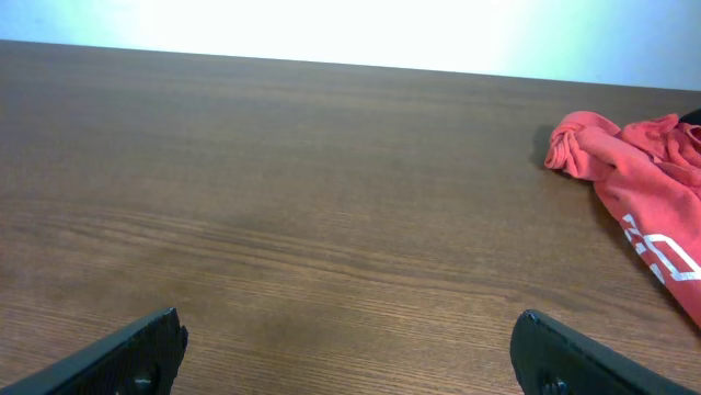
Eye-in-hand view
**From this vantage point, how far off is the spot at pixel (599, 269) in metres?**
Close to 0.284 m.

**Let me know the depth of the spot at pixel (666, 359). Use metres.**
It's 0.231 m away.

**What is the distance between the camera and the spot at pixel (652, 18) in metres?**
The spot at pixel (652, 18) sits about 0.489 m away.

